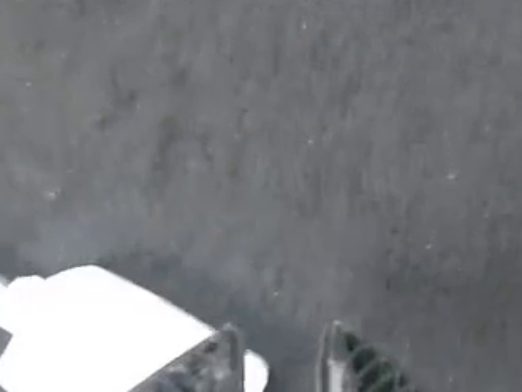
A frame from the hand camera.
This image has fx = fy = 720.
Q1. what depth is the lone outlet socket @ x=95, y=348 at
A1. 142 mm

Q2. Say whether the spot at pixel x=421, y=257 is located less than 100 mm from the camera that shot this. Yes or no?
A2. no

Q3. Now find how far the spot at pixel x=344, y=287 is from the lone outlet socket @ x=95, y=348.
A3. 54 mm

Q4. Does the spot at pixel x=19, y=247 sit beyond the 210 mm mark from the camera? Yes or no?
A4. no

